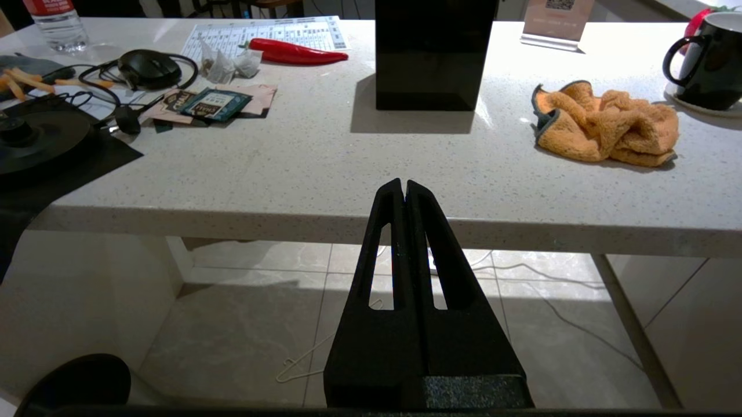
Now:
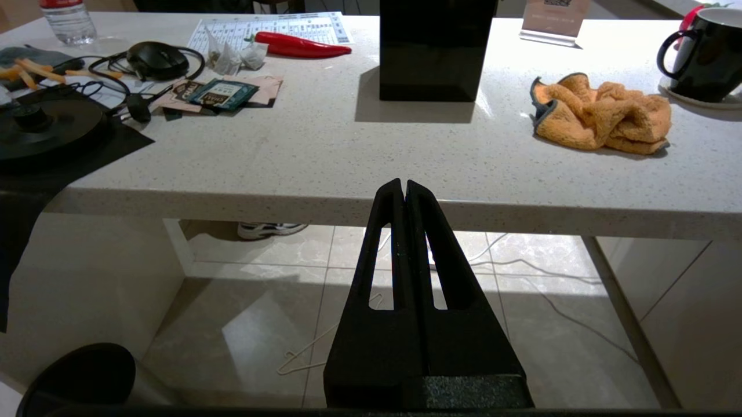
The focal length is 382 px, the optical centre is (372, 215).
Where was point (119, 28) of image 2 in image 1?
[112, 35]
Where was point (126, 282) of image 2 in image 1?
[122, 290]
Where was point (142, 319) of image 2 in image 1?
[140, 327]
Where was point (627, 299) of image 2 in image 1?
[631, 304]
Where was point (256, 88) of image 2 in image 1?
[249, 97]
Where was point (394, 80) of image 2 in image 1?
[391, 88]
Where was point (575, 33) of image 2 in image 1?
[577, 37]
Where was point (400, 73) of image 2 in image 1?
[397, 80]
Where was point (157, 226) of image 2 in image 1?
[154, 233]
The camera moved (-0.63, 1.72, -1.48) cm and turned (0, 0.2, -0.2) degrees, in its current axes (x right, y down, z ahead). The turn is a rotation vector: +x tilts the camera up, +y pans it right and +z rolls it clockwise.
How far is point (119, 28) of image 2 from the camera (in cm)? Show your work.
Match in image 1: (112, 35)
Lens distortion: small
Corrected for the turn = (112, 35) rotated by (0, -0.2, 0.2) degrees = (111, 34)
Parallax in x = 111 - 119 = -8 px, too small to triangulate
Estimated depth ≈ 76.7 cm
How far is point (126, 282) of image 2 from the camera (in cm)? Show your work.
Match in image 1: (122, 290)
Lens distortion: small
Corrected for the turn = (122, 290) rotated by (0, -0.2, 0.2) degrees = (120, 289)
Parallax in y = 289 - 282 = 7 px, too small to triangulate
Estimated depth ≈ 107.3 cm
